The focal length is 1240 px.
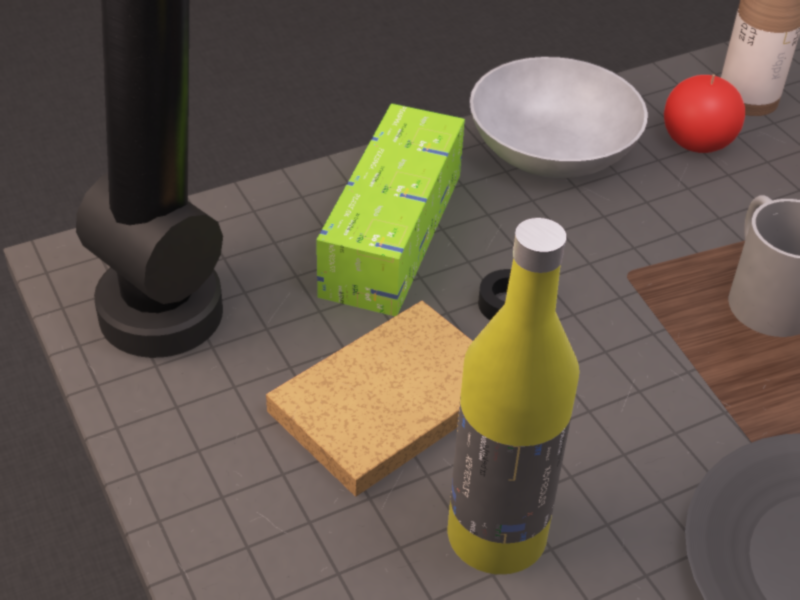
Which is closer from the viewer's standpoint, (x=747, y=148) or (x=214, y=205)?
(x=214, y=205)

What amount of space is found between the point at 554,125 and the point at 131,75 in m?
0.546

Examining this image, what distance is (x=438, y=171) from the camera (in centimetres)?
114.2

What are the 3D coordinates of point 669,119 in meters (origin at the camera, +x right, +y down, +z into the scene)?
(0.276, -0.185, 1.267)

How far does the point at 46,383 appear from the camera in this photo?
6.309 ft

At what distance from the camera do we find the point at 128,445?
0.992 meters

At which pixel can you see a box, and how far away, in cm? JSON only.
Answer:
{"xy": [377, 397], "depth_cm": 100.7}

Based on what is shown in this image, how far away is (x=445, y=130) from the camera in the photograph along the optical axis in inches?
46.77

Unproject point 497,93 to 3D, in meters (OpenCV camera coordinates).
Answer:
(0.103, -0.217, 1.302)

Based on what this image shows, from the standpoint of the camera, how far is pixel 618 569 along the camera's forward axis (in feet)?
3.027

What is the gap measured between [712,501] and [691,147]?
44.8cm

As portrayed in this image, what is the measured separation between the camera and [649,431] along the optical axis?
101.9 cm

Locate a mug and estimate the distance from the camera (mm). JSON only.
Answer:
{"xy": [769, 269], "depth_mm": 1059}

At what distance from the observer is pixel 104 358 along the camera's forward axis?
1059 millimetres

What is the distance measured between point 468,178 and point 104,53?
0.448 metres

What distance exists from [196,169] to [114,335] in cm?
129.9

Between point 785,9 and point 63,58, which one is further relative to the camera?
point 63,58

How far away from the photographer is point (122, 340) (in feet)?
3.443

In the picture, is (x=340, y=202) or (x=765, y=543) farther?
(x=340, y=202)
